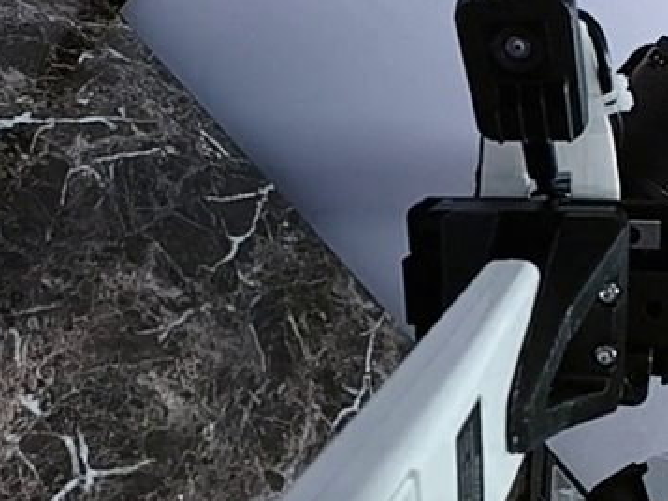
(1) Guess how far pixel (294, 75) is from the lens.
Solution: ~69.5 cm
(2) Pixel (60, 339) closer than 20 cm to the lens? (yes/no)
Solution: No
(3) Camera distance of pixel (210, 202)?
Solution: ~55.5 cm
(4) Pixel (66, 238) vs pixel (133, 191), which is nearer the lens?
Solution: Pixel (66, 238)
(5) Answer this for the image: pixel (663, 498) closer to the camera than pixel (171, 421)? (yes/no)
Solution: No
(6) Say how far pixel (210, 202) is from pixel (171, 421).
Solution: ~23.1 cm
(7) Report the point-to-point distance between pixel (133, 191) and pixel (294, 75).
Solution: ~28.1 cm
